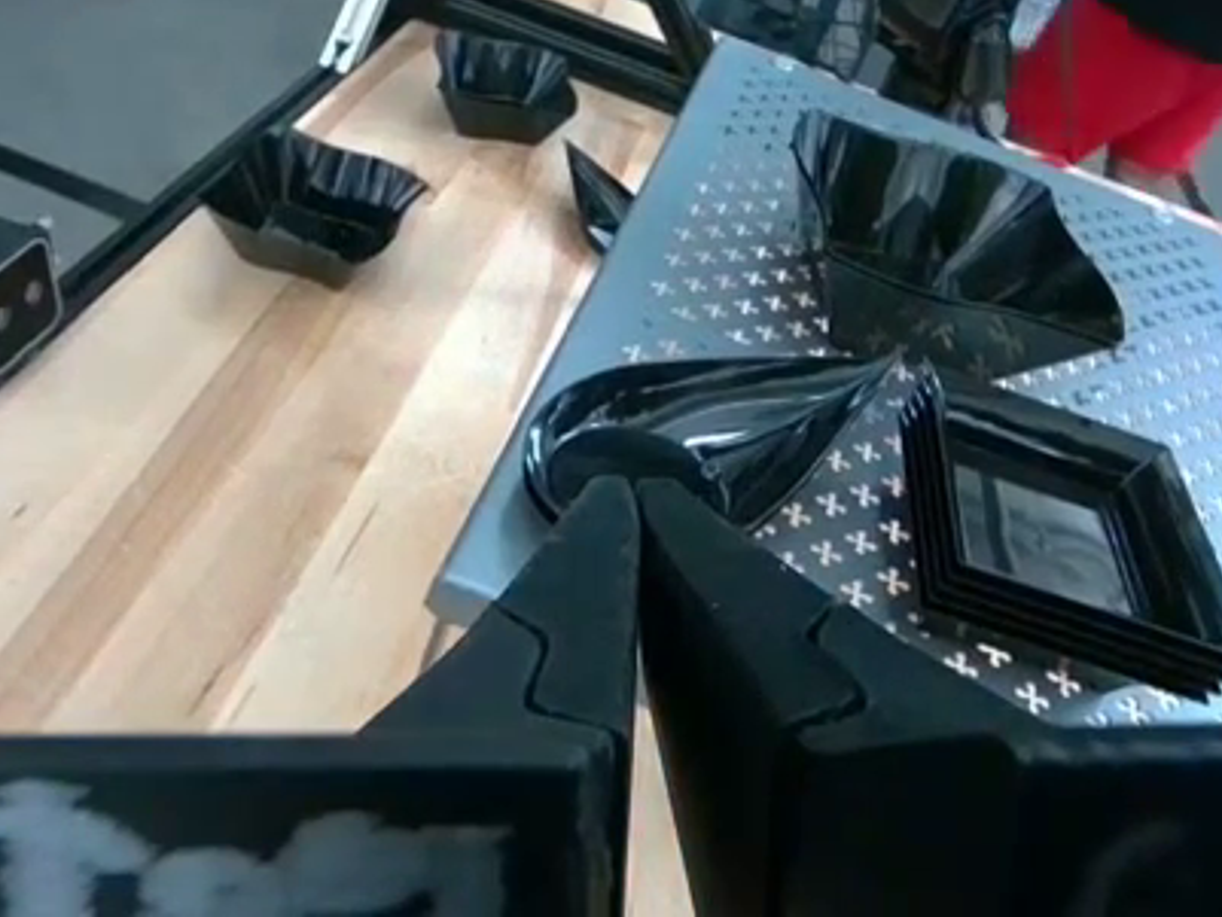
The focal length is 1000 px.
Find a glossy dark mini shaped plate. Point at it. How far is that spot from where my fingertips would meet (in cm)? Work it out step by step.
Where the fingertips would meet: at (656, 536), depth ≈ 10.9 cm
Glossy dark mini shaped plate: at (888, 214), depth ≈ 31.4 cm
Ahead = object depth − fingertip depth = 31.4 − 10.9 = 20.5 cm
Right of the fingertips ≈ 9.3 cm
Down from the fingertips ≈ -6.7 cm
Total distance = √(ahead² + right² + down²) = √(20.5² + 9.3² + (-6.7)²) = 23.5 cm
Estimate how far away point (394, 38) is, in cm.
68.5
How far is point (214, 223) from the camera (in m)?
0.492
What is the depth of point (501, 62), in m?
0.638
